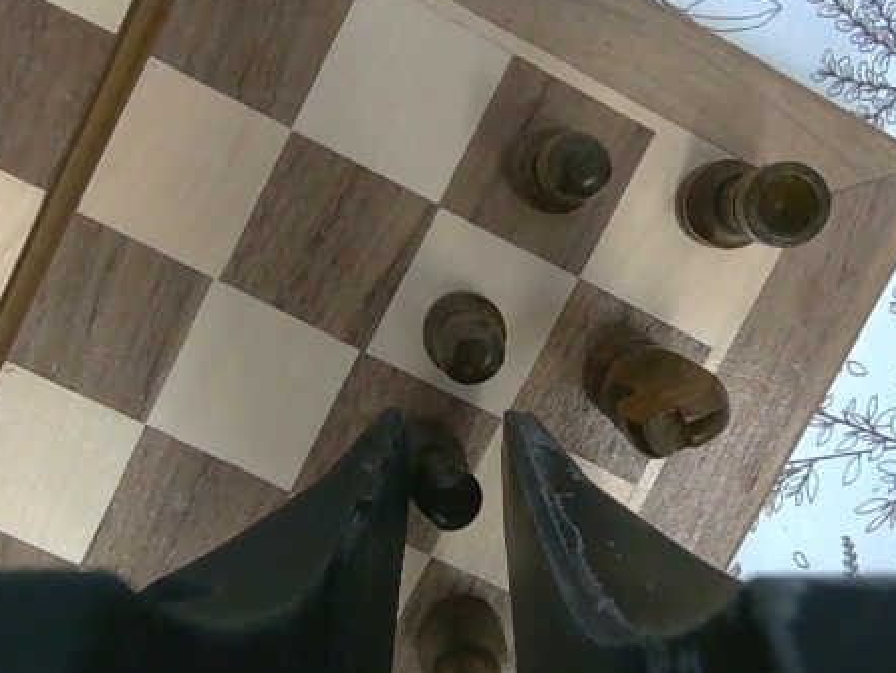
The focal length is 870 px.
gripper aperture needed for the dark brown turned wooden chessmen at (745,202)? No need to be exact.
1 cm
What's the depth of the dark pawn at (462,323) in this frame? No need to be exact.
15 cm
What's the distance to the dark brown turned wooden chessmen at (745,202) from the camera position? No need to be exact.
14 cm
